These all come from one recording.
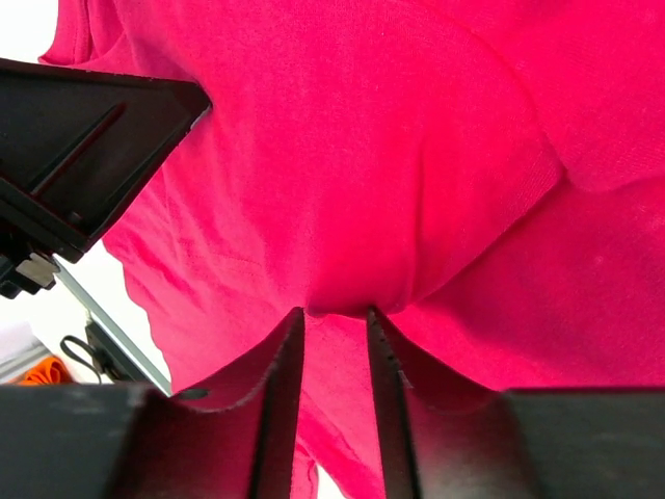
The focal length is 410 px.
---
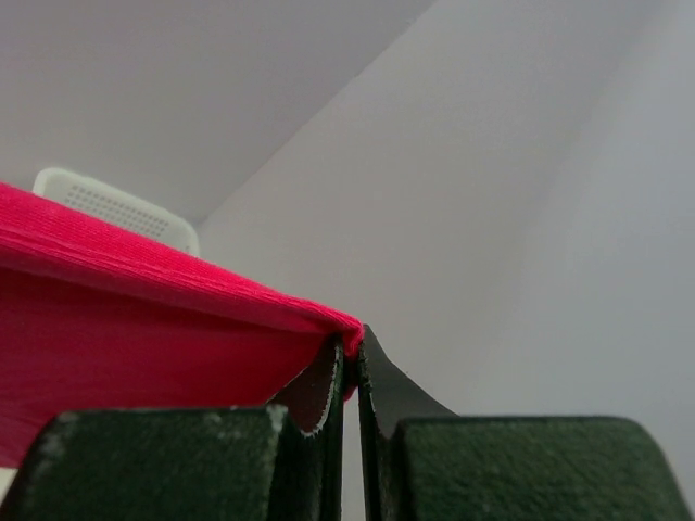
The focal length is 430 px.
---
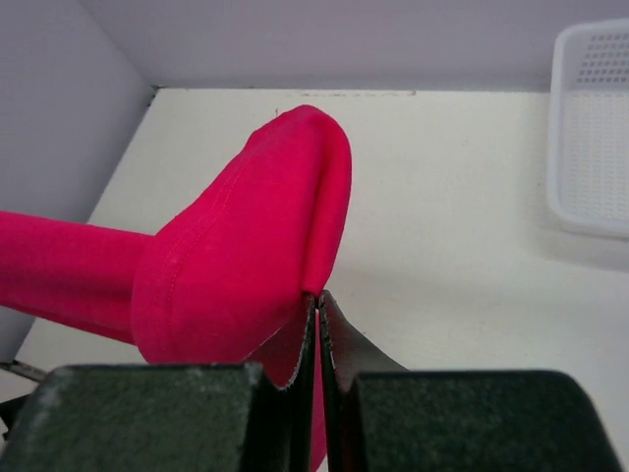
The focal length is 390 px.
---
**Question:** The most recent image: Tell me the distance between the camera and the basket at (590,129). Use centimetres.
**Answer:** 62.2 cm

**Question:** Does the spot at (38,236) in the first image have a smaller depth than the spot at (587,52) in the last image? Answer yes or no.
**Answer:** yes

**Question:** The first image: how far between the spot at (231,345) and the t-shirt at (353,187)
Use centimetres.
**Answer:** 16.5 cm

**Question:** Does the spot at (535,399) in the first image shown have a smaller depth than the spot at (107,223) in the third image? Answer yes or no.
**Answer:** yes

